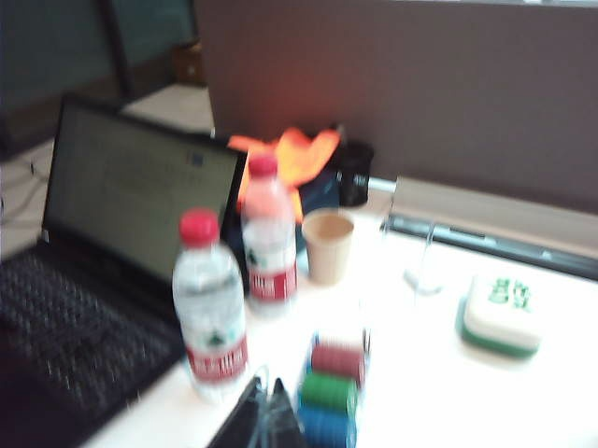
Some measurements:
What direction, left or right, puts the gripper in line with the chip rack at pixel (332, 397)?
right
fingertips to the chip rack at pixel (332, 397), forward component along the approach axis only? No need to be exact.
22 centimeters
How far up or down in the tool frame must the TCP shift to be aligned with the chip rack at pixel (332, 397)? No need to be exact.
down: 28 centimeters
